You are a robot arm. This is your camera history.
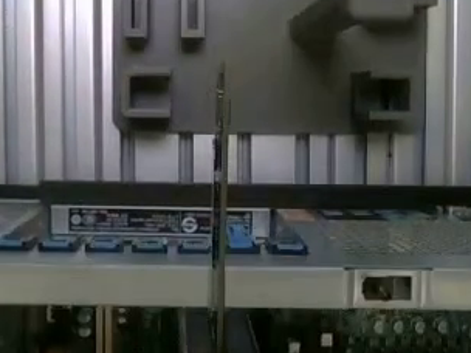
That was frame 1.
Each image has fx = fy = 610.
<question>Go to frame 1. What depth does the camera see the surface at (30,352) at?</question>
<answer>0.36 metres</answer>
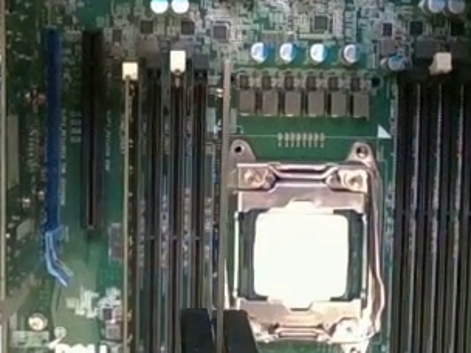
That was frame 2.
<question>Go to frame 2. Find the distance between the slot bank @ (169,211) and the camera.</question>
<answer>0.28 metres</answer>
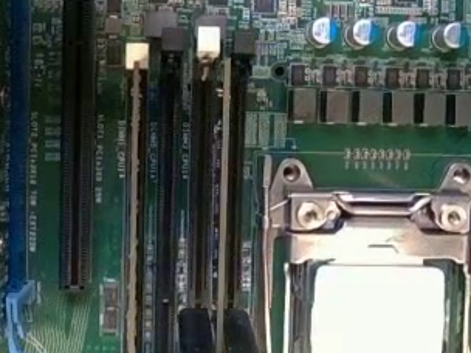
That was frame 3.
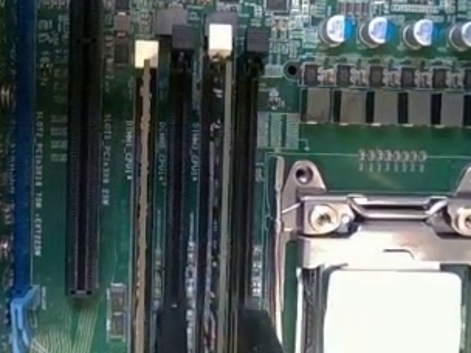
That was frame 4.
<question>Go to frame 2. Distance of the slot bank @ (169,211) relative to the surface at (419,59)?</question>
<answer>0.13 metres</answer>
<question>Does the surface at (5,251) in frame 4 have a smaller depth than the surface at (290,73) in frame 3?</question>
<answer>yes</answer>
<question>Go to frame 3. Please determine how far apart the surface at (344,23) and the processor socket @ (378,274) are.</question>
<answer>0.08 metres</answer>
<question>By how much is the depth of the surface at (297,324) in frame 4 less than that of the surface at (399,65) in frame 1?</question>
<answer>0.22 metres</answer>
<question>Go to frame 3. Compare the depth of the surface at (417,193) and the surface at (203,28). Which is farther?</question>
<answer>the surface at (417,193)</answer>
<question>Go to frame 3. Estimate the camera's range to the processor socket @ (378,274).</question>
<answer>0.20 metres</answer>
